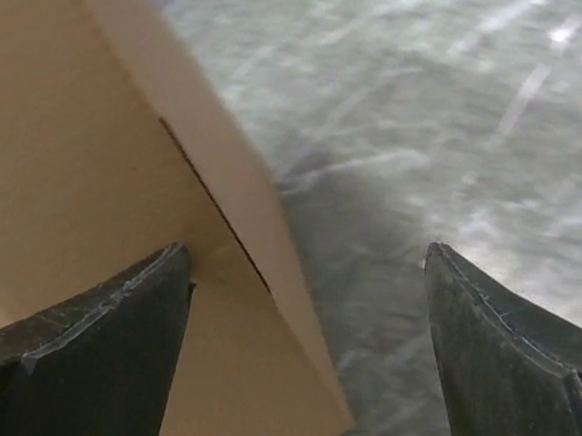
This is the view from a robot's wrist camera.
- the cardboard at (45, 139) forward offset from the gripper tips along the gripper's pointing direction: 0.6 inches
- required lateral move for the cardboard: left
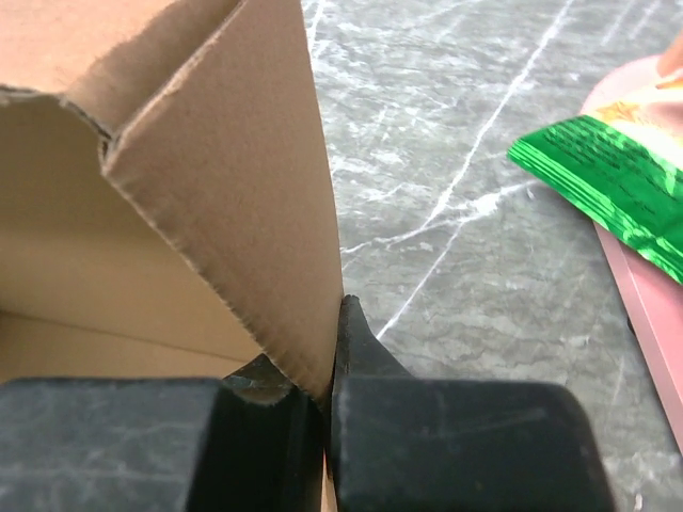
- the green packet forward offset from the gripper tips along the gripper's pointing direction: 3.8 inches
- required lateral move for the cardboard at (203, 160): left
